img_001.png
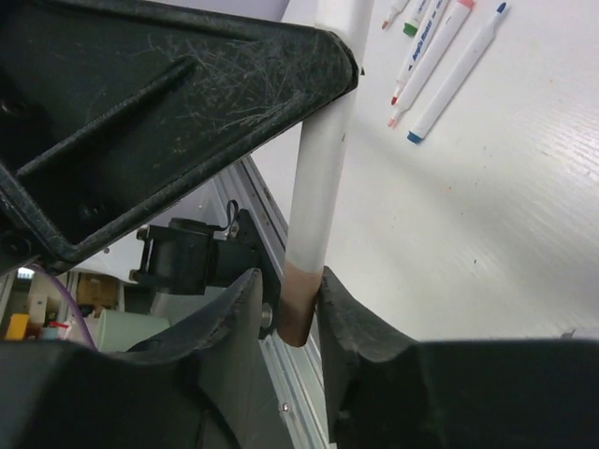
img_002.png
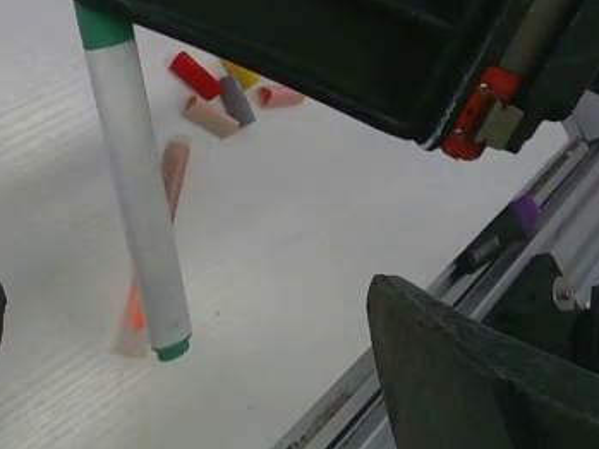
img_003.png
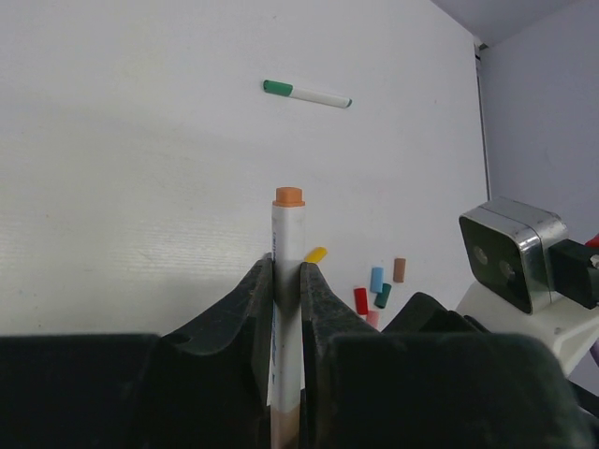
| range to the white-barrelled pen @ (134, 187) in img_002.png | 16.0 cm. |
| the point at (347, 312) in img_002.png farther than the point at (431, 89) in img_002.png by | 27.7 cm. |
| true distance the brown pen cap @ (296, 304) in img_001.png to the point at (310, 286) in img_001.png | 0.8 cm. |
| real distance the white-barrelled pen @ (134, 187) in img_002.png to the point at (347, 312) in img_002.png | 27.5 cm. |
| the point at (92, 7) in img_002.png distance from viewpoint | 14.1 cm. |
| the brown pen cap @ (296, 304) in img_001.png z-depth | 11.8 cm. |
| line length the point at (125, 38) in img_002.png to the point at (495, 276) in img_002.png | 42.9 cm. |
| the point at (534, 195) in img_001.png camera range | 21.9 cm. |
